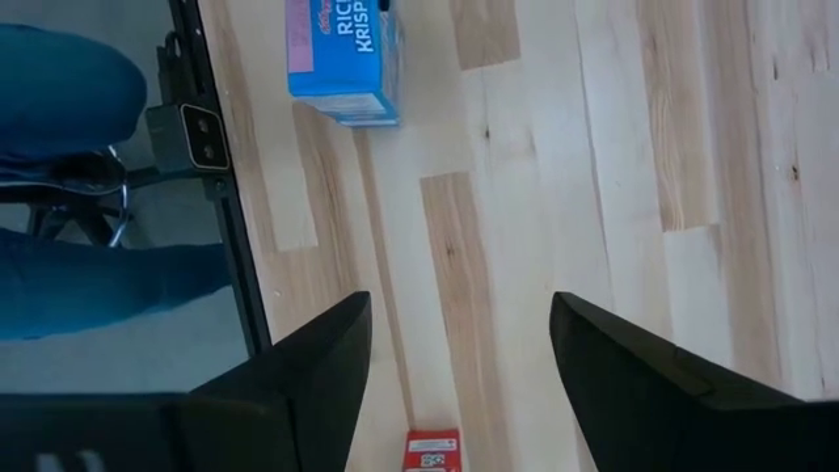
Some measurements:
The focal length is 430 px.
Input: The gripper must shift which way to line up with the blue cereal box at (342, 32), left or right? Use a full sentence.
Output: In this image, the blue cereal box at (342, 32) sits on the gripper's left.
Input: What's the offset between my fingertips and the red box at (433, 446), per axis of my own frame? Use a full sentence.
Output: To touch the red box at (433, 446), the robot must shift its gripper 4 millimeters left, 208 millimeters down and 153 millimeters forward.
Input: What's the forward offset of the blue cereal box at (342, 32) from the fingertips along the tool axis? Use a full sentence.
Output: The approach-axis offset between the TCP and the blue cereal box at (342, 32) is 121 millimeters.
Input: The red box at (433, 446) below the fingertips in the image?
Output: Yes.
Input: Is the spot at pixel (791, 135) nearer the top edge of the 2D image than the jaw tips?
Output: Yes.
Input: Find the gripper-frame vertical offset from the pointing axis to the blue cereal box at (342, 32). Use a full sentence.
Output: In the end effector's frame, the vertical correction needed to align with the blue cereal box at (342, 32) is 77 millimeters up.
